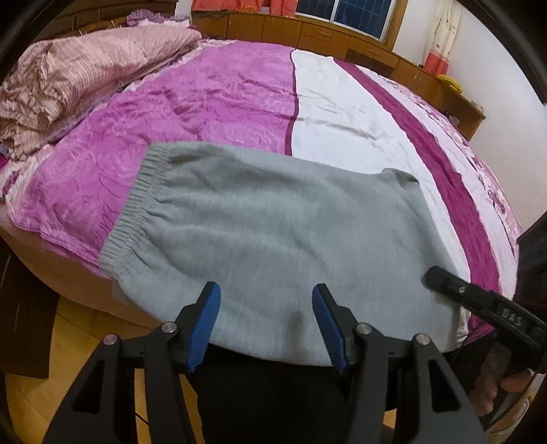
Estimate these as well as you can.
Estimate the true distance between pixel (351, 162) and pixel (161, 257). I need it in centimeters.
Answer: 25.7 cm
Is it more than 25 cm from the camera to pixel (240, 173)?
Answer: no
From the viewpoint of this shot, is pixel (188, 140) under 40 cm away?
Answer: yes
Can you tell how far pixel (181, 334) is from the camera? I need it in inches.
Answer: 2.9 in
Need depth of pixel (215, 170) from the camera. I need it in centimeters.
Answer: 16.7 cm
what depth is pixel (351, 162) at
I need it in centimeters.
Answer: 26.0 cm
